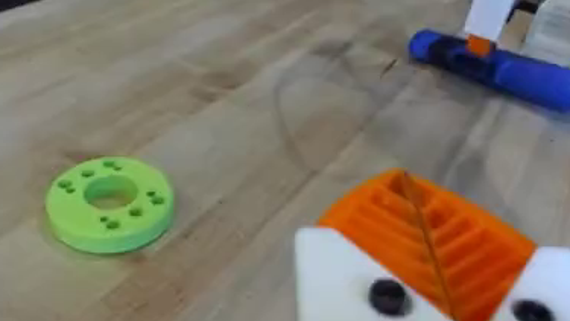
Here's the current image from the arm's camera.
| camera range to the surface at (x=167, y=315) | 34 cm |
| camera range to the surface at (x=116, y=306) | 34 cm |
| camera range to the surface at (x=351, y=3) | 82 cm |
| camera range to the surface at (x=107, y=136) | 48 cm |
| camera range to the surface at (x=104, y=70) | 57 cm |
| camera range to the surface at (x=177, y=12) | 71 cm |
